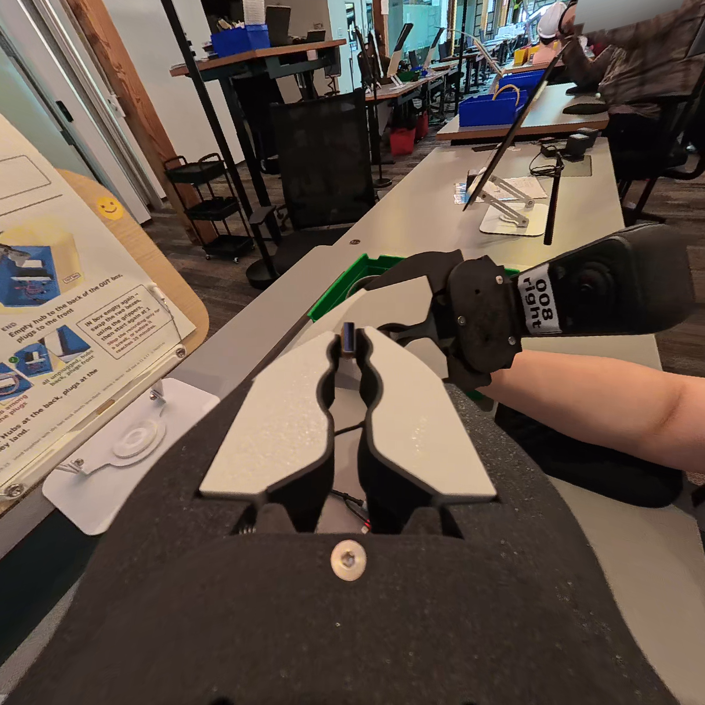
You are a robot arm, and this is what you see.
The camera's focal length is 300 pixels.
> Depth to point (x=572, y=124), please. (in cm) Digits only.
133.7
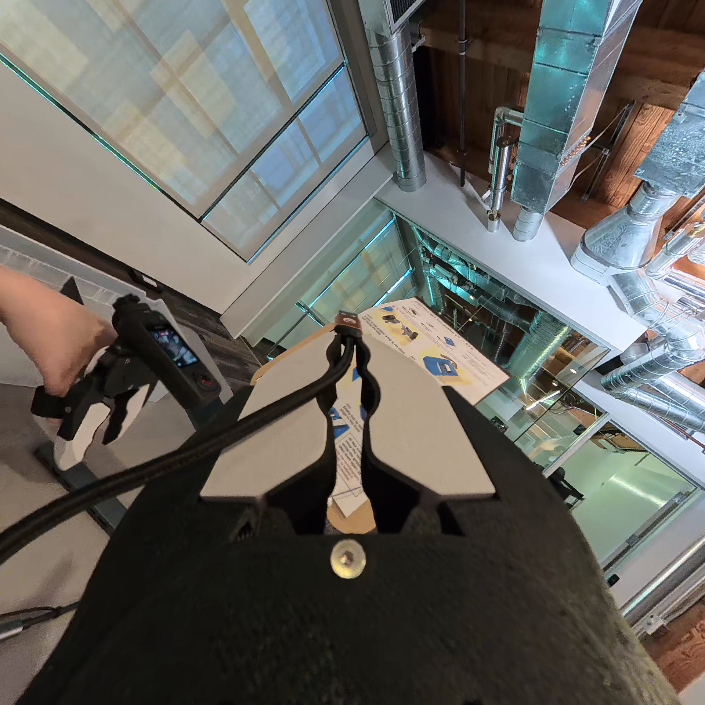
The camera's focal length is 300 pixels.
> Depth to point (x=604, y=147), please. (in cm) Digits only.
225.1
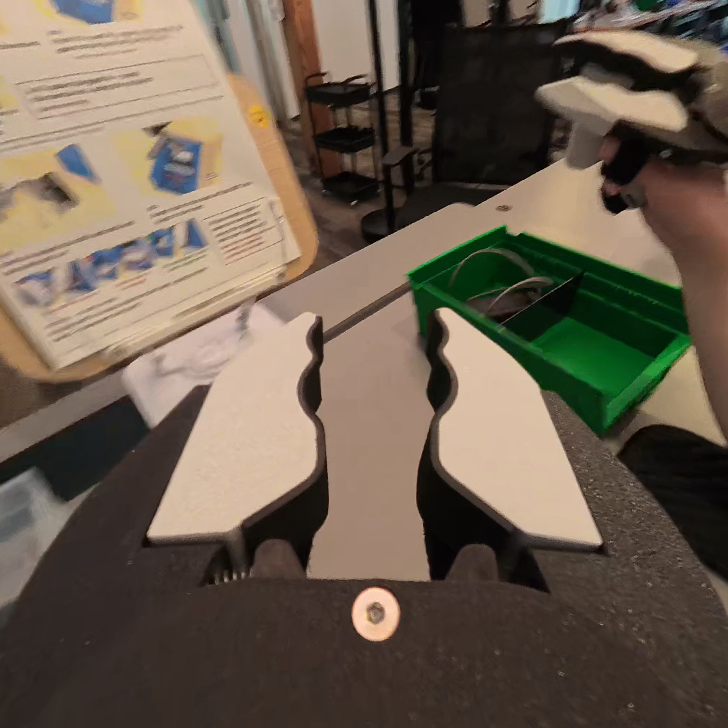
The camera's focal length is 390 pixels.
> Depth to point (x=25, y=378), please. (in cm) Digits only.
172.7
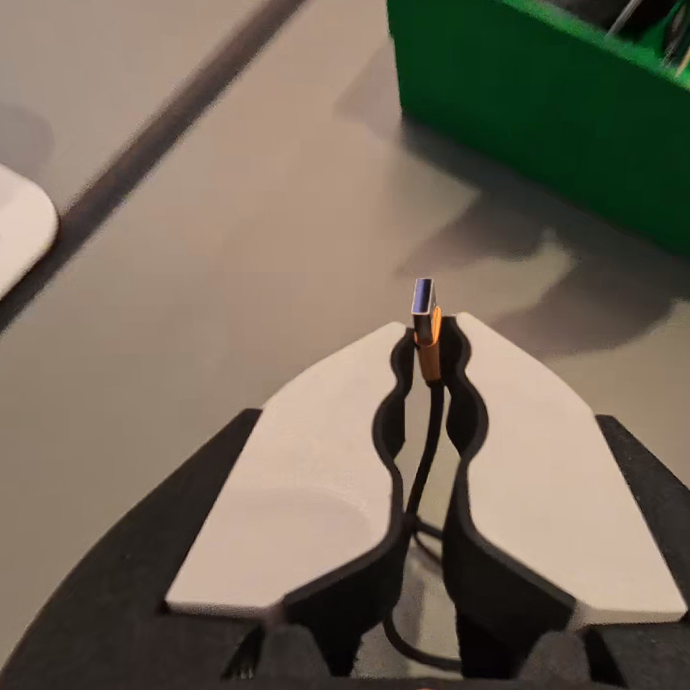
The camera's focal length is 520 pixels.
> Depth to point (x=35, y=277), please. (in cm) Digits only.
30.1
